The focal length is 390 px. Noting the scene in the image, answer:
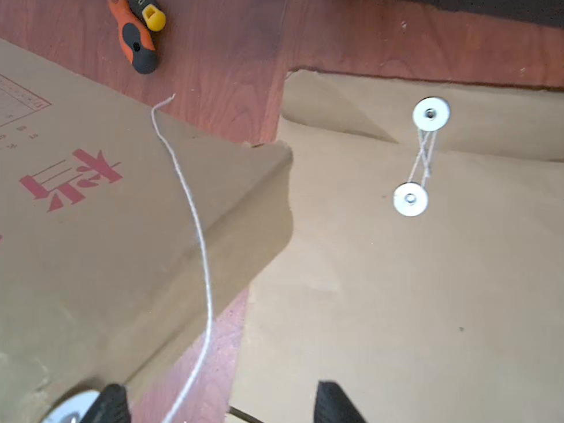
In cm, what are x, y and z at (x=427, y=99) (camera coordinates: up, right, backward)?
(8.2, 10.9, -31.7)

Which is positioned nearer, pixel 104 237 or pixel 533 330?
pixel 104 237

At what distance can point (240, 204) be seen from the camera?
147 mm

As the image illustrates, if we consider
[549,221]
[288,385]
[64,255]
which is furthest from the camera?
[288,385]

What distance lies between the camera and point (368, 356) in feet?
1.120

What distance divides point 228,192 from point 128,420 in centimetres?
8.1

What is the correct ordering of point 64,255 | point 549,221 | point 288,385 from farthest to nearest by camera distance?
1. point 288,385
2. point 549,221
3. point 64,255

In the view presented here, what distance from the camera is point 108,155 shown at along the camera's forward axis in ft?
0.541

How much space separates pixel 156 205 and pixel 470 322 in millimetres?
268

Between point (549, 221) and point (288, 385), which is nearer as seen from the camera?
point (549, 221)

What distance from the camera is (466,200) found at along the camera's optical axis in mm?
316

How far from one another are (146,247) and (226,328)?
260 mm

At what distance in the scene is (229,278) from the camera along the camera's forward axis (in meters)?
0.159

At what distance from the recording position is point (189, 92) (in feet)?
1.224

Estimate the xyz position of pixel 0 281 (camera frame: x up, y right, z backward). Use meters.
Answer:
(-0.022, -0.094, -0.118)

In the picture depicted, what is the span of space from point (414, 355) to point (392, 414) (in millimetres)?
49

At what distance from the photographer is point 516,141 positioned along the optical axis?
30.5 cm

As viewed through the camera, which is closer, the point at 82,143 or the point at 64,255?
the point at 64,255

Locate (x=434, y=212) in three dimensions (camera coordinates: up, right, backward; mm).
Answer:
(1, 114, -322)

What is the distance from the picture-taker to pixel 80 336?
108 mm

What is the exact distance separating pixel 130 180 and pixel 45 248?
0.041 meters

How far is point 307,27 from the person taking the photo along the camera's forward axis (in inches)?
13.46

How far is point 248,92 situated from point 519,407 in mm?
310
